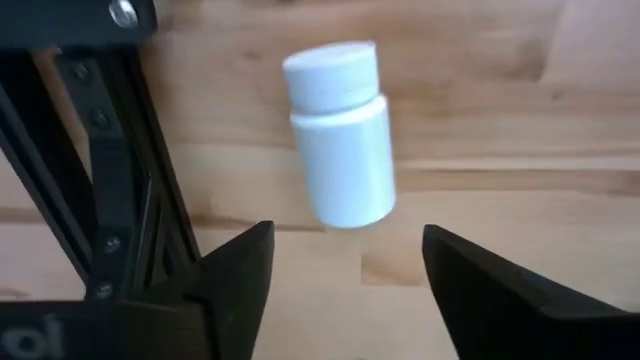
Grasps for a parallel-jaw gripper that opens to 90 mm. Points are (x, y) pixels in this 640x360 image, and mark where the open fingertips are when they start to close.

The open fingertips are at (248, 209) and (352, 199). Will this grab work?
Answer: No

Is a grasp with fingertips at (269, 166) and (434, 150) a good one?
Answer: Yes

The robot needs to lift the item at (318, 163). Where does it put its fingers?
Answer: [[280, 135], [412, 115]]

